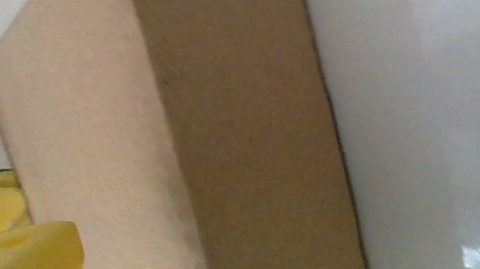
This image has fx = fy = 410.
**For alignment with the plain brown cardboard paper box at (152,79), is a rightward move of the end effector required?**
No.

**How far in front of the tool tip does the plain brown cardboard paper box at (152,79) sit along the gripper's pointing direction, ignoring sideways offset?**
About 0.8 centimeters.

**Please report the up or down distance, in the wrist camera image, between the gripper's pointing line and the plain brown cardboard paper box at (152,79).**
3.7 centimeters up.

